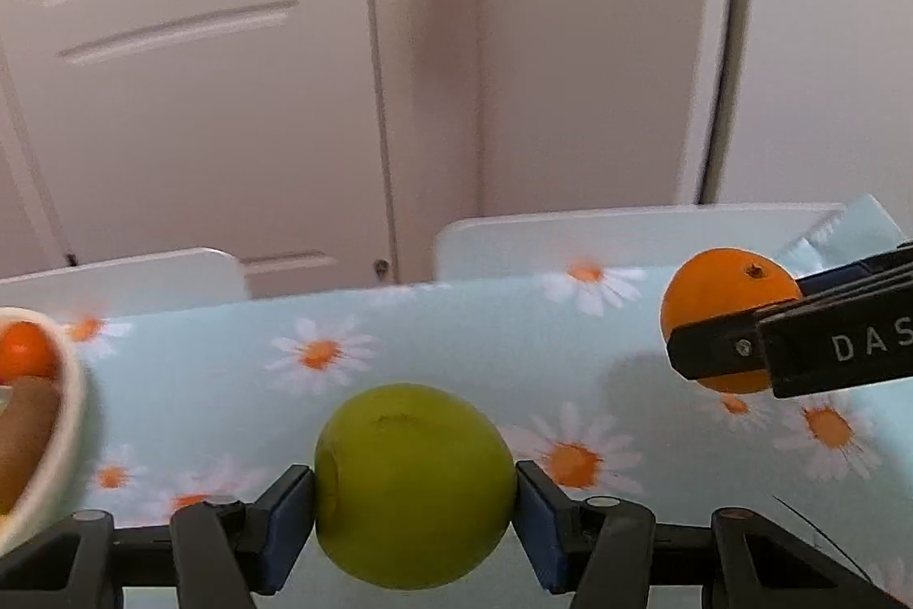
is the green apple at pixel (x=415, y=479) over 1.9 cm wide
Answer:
yes
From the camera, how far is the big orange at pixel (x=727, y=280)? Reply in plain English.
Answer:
It's 18.6 cm away.
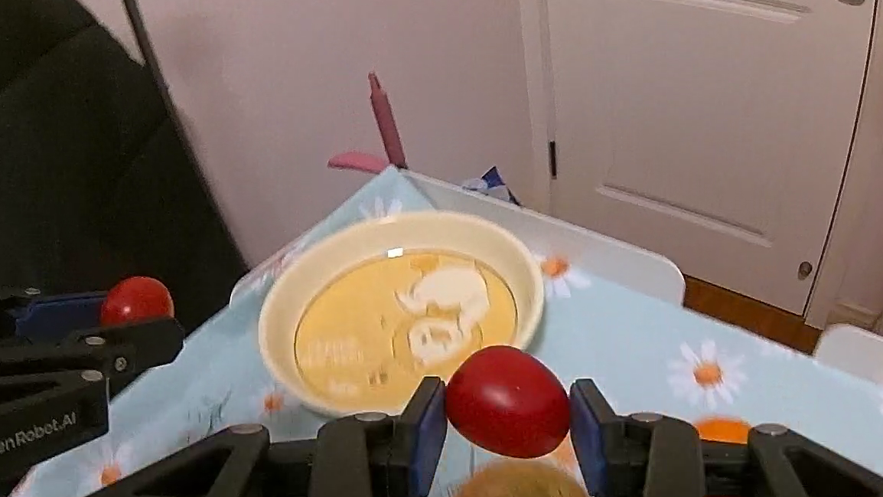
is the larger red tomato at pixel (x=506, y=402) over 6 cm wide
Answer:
no
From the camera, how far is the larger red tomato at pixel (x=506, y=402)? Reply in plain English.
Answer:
It's 13.2 cm away.
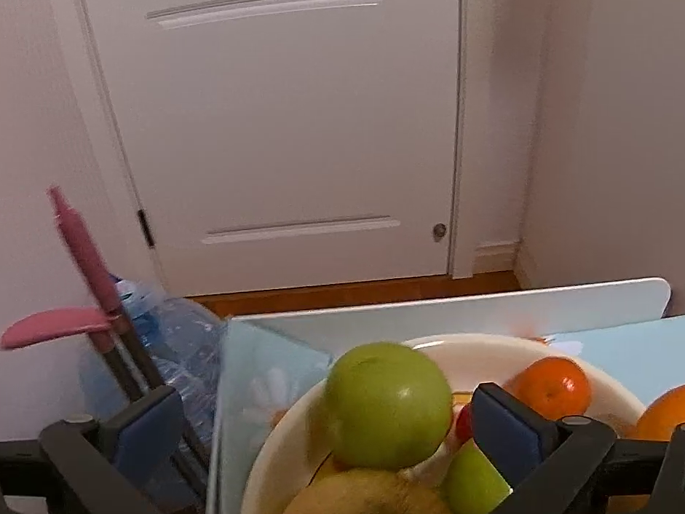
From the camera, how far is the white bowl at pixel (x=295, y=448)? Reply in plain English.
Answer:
It's 24.2 cm away.
